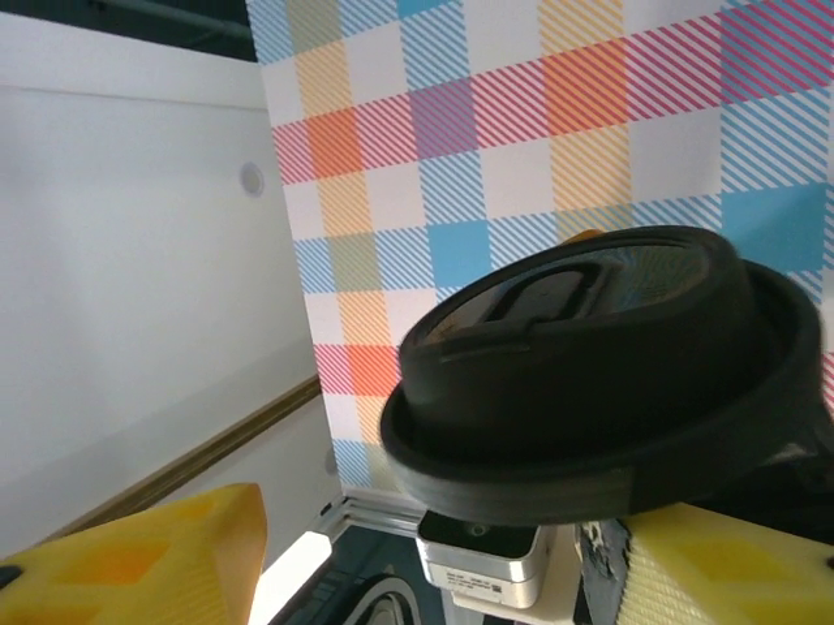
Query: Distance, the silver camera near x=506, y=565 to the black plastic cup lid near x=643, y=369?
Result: About 11.6 cm
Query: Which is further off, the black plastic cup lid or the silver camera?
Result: The silver camera
